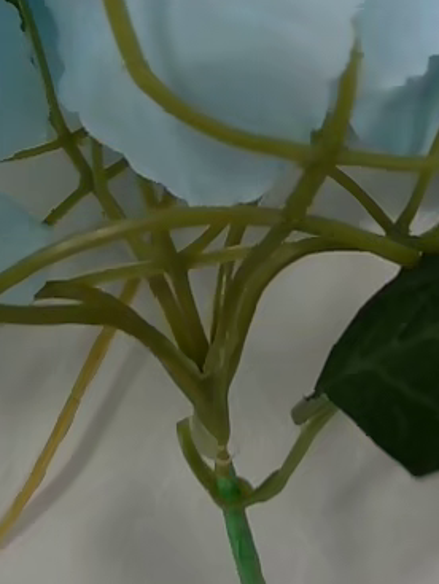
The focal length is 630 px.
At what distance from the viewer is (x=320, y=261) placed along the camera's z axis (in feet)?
0.39

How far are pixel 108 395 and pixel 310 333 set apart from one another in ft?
0.15

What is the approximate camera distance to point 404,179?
109 mm

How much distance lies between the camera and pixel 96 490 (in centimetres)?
14.7

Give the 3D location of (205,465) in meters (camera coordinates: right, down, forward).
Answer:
(-0.003, 0.036, 0.138)

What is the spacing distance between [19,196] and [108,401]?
1.89 inches

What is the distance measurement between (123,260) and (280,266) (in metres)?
0.03

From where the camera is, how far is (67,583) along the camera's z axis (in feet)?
0.52

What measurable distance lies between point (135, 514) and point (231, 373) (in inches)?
1.68

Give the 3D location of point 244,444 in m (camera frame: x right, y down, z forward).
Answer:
(0.005, 0.031, 0.134)

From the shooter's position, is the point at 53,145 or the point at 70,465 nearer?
the point at 53,145

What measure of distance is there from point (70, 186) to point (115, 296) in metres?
0.02

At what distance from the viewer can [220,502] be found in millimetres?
139

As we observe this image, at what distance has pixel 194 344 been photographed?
12.9 cm

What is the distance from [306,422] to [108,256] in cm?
5.2

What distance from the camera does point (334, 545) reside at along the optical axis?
0.445 ft

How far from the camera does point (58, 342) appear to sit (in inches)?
5.45

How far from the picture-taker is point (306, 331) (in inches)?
4.85

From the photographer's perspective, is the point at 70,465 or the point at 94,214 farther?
the point at 70,465

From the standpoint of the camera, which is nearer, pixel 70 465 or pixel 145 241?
pixel 145 241

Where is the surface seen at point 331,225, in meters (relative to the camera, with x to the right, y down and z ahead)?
(0.021, -0.012, 0.114)
